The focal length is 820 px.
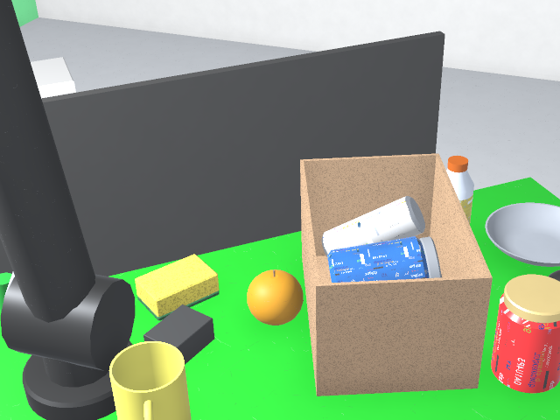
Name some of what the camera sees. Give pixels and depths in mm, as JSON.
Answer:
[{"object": "box", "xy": [184, 332], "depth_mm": 1069}, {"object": "sponge", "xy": [177, 286], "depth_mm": 1152}, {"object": "can", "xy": [377, 226], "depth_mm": 1083}, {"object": "jar", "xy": [528, 334], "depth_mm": 956}]

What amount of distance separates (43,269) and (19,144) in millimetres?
159

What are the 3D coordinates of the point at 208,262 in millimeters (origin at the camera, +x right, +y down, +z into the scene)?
(-109, 81, 1263)

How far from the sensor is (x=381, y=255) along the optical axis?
1.007 meters

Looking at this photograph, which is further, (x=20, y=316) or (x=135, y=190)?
(x=135, y=190)

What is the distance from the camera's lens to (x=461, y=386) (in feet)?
3.332

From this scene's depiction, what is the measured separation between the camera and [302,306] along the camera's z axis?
1165 mm

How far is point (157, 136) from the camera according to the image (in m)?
1.532

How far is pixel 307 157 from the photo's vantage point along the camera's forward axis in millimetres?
1675

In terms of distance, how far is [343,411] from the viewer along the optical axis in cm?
99.2

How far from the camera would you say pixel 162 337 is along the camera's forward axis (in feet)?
3.481

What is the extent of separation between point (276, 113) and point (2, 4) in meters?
0.913

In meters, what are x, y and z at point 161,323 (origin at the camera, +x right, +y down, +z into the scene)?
(-0.156, 0.149, 1.085)

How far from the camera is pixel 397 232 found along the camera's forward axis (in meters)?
1.077

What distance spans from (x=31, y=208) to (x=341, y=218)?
0.527 meters

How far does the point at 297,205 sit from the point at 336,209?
507 millimetres

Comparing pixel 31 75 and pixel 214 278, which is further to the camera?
pixel 214 278

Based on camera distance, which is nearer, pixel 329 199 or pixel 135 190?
pixel 329 199
